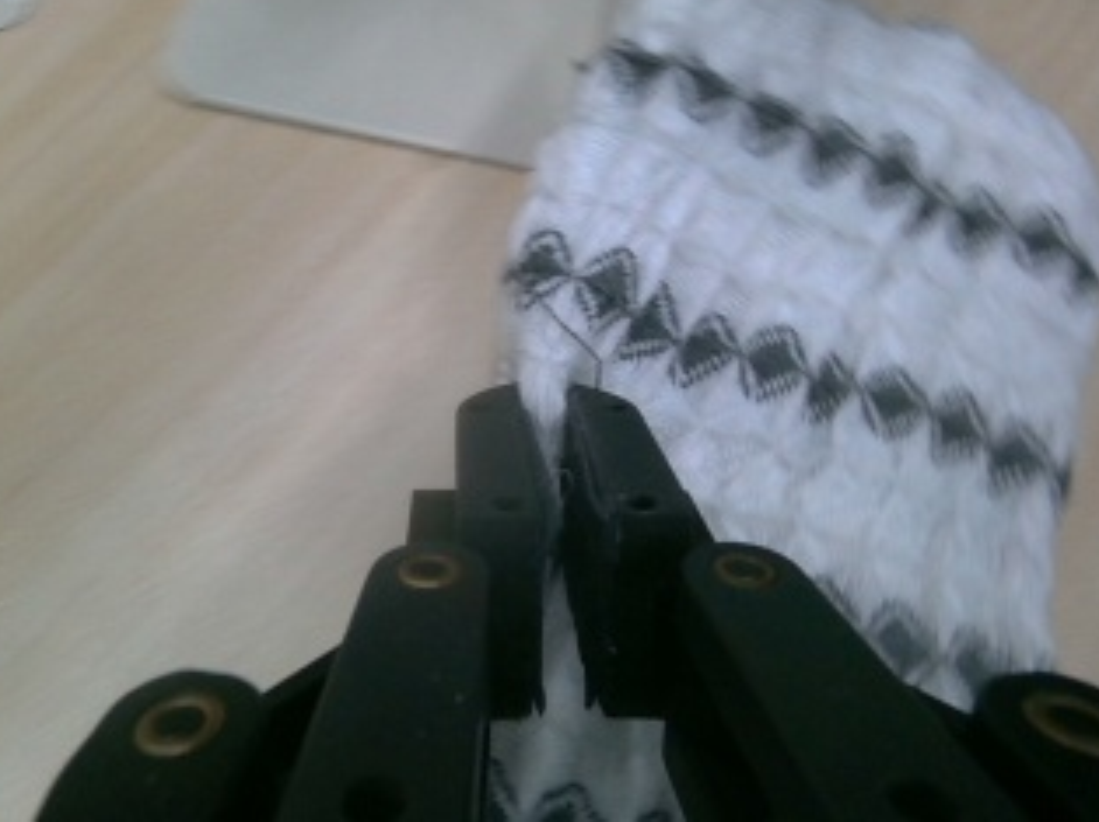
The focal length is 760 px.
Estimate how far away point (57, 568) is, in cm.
11.6
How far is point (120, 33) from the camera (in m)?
0.152
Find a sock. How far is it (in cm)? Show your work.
Position in the image: (810, 334)
Edges: (568, 124), (1071, 447)
Span in the image = sqrt((1071 - 568)^2 + (447 - 124)^2) = 598 px
True span: about 9.6 cm
Distance from the camera = focal length * true span / span in the image = 760 * 9.6 / 598 = 12.2 cm
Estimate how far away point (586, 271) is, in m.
0.118
